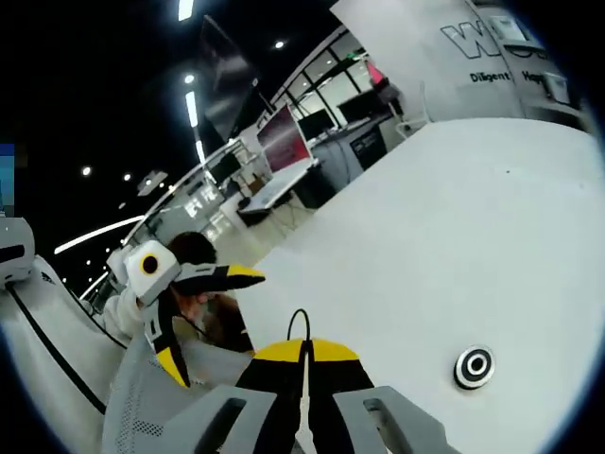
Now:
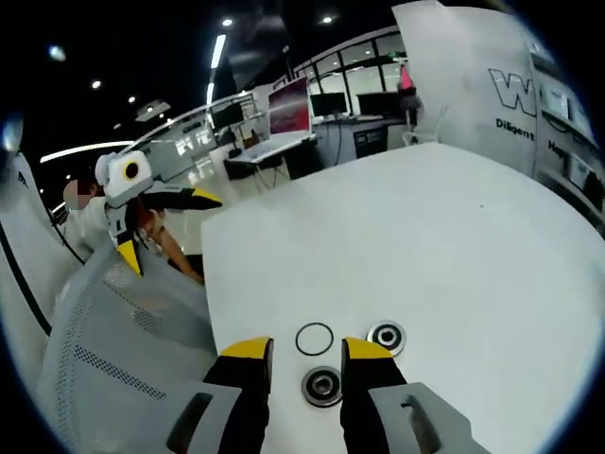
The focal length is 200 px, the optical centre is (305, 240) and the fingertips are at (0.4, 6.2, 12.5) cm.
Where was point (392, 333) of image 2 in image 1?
[482, 359]
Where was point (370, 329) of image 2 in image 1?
[457, 360]
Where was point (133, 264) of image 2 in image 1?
[175, 375]
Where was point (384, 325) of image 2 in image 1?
[472, 352]
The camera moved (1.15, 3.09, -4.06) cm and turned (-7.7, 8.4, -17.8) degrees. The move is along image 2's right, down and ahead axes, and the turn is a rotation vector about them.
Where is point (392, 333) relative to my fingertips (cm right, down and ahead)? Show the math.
Same point in image 1: (482, 359)
Lens distortion: too large to triangulate
Depth ≈ 17.4 cm
Right of the camera ≈ 8.9 cm
Down from the camera ≈ 9.4 cm
From the fingertips = (right, down, depth) - fingertips = (8.9, 9.4, 17.4) - (0.4, 6.2, 12.5) = (8.5, 3.2, 4.9) cm
Would closing now pinch that exact spot? no
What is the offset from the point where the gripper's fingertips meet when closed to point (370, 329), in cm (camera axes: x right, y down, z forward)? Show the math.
Same point in image 1: (457, 360)
Lens distortion: too large to triangulate
Depth ≈ 18.7 cm
Right of the camera ≈ 6.8 cm
Down from the camera ≈ 9.3 cm
From the fingertips = (right, down, depth) - fingertips = (6.8, 9.3, 18.7) - (0.4, 6.2, 12.5) = (6.4, 3.1, 6.2) cm
Would closing now pinch that exact spot? no
